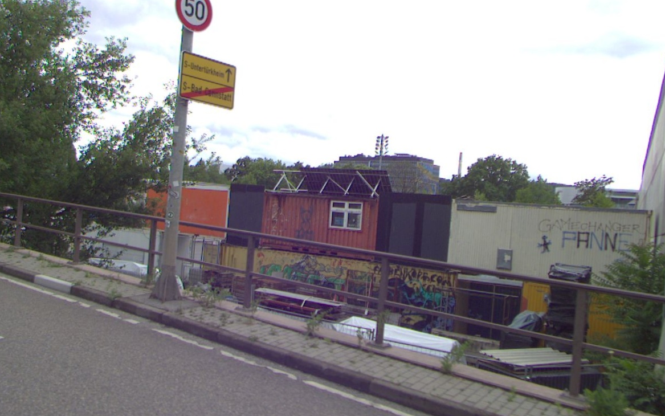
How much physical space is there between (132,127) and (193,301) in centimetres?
1354

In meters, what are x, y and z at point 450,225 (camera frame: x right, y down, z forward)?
(4.78, 0.68, 23.28)

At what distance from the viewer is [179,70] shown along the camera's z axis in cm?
741

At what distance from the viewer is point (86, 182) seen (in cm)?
1485

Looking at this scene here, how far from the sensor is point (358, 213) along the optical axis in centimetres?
2515

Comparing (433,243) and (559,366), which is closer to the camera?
(559,366)

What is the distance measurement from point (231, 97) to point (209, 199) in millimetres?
21750

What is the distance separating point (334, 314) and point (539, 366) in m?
5.38

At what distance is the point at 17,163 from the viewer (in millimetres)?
12146

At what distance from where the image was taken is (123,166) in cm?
1481

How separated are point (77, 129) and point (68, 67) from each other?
11.8 ft

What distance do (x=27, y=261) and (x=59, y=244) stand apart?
6544 millimetres

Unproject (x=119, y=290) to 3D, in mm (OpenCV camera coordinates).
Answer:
(-3062, 1147, 7870)

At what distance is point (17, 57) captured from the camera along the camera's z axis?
1388 cm

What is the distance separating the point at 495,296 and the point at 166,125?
46.9ft

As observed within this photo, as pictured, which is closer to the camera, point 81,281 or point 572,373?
point 81,281

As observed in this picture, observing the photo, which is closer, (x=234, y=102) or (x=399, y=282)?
(x=234, y=102)

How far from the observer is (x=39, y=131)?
40.0 ft

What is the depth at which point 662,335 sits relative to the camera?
13673 millimetres

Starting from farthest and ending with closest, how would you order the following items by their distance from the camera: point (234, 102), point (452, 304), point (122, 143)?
point (452, 304) → point (122, 143) → point (234, 102)

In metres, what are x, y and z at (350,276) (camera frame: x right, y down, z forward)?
(0.78, 2.93, 25.13)

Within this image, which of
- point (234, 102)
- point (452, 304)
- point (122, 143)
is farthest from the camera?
point (452, 304)

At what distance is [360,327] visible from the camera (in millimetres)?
14144
